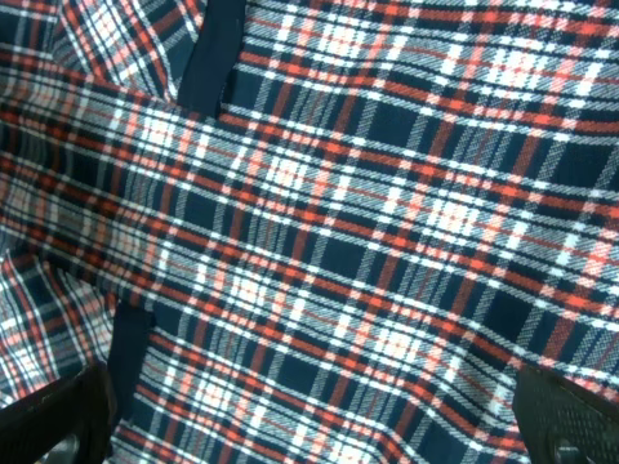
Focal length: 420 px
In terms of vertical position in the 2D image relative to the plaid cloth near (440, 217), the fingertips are further down.
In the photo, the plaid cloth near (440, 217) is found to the right of the gripper.
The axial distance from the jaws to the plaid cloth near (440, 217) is 12.3 cm.
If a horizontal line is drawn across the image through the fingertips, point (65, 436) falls below it.
